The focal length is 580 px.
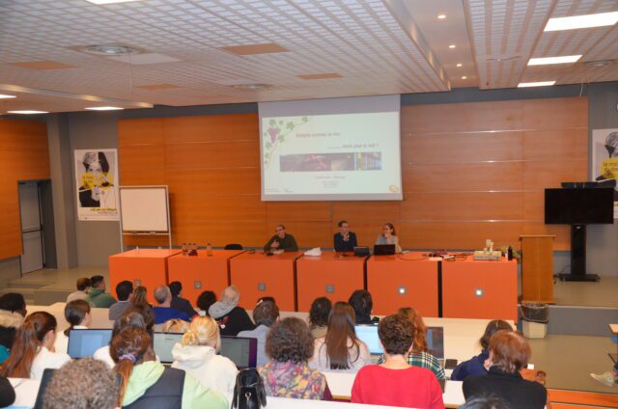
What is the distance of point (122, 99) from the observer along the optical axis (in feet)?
29.4

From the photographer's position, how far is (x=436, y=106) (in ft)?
33.7

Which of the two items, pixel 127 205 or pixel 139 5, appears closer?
pixel 139 5

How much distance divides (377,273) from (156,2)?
5.18m

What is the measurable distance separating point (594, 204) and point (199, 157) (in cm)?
712

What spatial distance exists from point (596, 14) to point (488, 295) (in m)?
4.08

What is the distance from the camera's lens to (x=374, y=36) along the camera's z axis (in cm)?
496

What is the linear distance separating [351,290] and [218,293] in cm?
206

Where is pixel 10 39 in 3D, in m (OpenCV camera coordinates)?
(-2.33, -1.29, 4.53)

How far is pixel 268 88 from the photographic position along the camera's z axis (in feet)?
26.6

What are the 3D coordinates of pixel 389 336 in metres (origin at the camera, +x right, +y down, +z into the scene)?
(0.42, 0.68, 3.01)

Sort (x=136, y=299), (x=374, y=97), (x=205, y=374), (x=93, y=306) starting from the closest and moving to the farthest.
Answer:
(x=205, y=374)
(x=136, y=299)
(x=93, y=306)
(x=374, y=97)

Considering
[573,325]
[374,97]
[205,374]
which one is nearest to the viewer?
[205,374]

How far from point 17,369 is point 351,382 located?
211cm

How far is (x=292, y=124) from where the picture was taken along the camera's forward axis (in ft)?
34.2

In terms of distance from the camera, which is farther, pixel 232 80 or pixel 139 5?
pixel 232 80

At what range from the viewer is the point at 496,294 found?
24.8 ft

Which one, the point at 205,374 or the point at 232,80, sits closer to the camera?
the point at 205,374

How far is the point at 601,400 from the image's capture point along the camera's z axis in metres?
5.81

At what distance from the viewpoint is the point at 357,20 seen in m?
4.41

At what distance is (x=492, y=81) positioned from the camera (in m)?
8.55

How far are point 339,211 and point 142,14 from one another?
23.6ft

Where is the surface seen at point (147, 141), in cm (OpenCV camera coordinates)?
(-326, -127, 1171)
